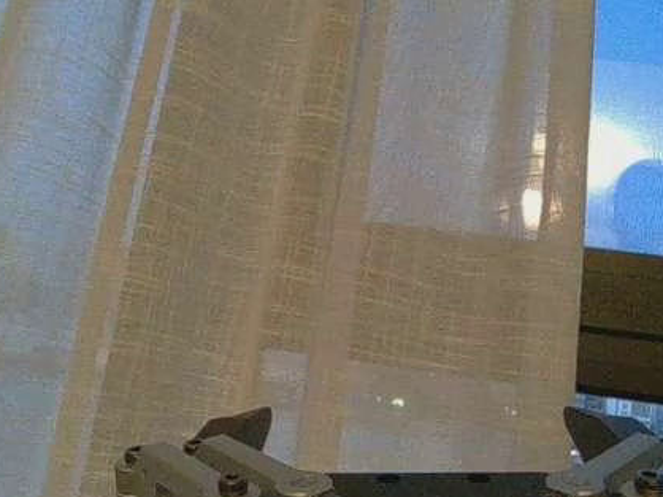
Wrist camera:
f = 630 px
Operator: Estimate depth: the pleated fabric at pixel (275, 170). (Unit: centimetres) Use a full sentence.
Robot: The pleated fabric at pixel (275, 170) is at a depth of 44.6 cm.
Operator: I need to know if the spot at pixel (216, 77) is closer than 58 cm to the camera.
Robot: yes
Operator: Work out how far the spot at pixel (484, 318) is from the camera's viewpoint. (Unit: centimetres) Use a full sentence.
Robot: The spot at pixel (484, 318) appears at a camera distance of 41.1 cm.
Operator: Camera distance of the spot at pixel (186, 386) (centimetres)? Use a full sentence.
Robot: Relative to the camera, the spot at pixel (186, 386) sits at a depth of 41.7 cm.
